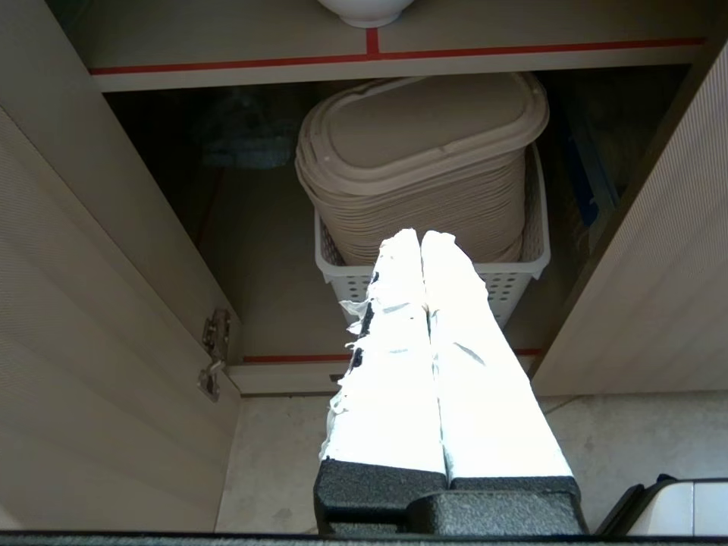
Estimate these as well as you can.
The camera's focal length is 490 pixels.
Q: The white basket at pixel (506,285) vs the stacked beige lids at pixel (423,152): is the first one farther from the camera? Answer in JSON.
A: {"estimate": true}
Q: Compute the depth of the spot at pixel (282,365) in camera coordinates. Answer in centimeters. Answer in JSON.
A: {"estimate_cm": 65.0}
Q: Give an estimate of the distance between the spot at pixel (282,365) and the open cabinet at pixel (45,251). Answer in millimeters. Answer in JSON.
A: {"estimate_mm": 363}
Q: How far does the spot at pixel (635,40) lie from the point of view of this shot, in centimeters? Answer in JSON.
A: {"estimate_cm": 36.6}
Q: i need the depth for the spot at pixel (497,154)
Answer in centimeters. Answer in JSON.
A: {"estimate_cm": 45.0}
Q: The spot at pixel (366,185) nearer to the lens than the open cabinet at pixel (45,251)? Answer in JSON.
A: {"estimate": false}
